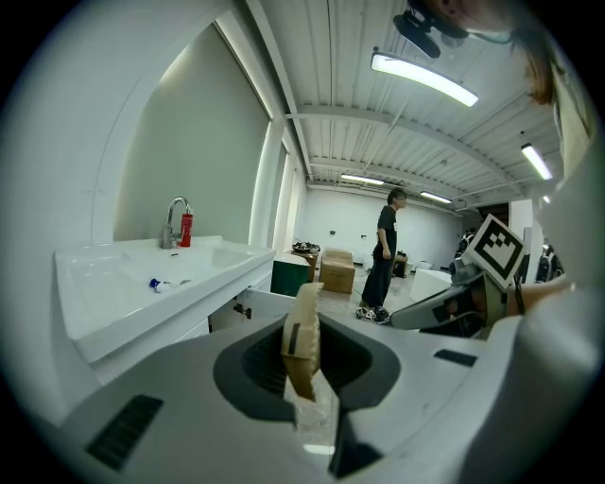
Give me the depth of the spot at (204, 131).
2.6 feet or so.
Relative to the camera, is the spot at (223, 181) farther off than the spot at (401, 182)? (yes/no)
no
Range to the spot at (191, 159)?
I'd estimate 2.6 feet.
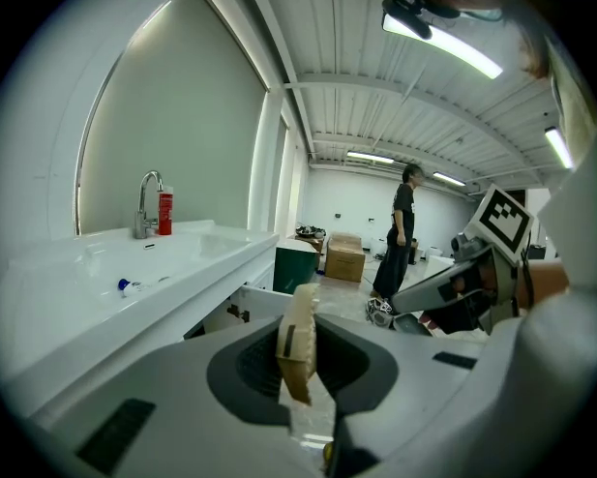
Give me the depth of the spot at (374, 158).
10.7 feet or so.
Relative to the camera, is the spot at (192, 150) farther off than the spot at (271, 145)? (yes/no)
no
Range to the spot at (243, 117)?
I'd estimate 3.9 feet.
